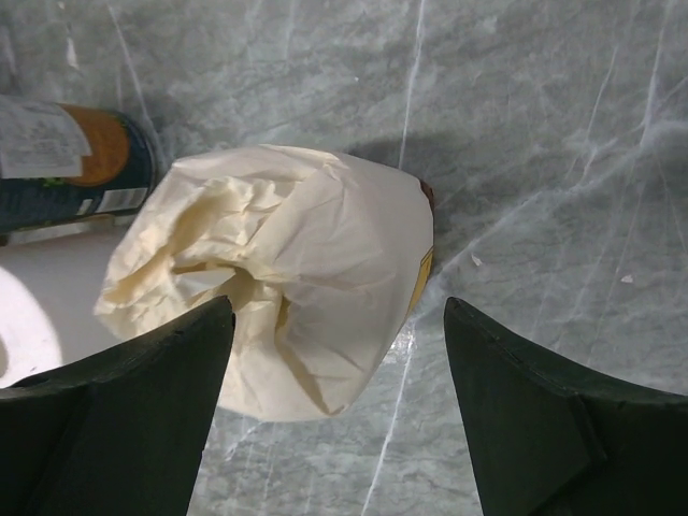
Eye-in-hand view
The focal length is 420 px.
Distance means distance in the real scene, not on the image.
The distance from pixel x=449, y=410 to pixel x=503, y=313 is 0.07 metres.
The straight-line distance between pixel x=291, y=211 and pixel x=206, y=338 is 0.05 metres.
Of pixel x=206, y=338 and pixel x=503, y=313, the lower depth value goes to pixel x=206, y=338.
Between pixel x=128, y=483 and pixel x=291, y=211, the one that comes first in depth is pixel x=128, y=483.
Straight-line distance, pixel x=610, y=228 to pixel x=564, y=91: 0.07 metres.
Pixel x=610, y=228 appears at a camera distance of 0.22 metres.
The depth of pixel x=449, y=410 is 0.27 metres.
